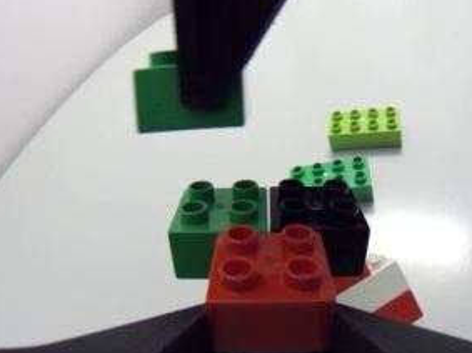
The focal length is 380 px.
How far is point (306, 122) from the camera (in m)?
0.366
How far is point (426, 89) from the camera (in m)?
0.346
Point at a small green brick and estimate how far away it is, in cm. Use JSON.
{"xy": [364, 129], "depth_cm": 30.9}
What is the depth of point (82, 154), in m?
0.471
